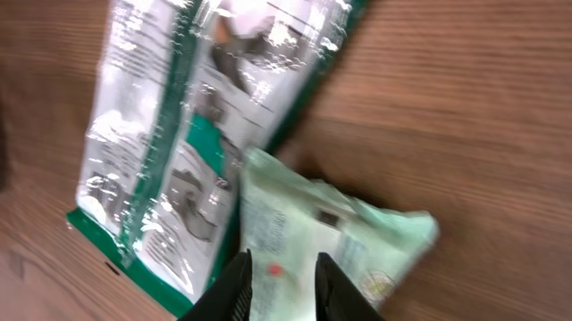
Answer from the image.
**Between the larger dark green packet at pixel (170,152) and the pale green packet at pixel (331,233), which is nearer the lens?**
The pale green packet

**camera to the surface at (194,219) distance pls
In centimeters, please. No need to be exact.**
Approximately 17 centimeters

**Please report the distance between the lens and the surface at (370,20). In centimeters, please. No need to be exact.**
Approximately 12 centimeters

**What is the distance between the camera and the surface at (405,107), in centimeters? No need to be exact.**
Approximately 12 centimeters

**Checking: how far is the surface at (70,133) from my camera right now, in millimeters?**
Approximately 242 millimeters

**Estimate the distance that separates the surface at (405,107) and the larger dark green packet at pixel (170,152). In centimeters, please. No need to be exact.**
Approximately 13 centimeters

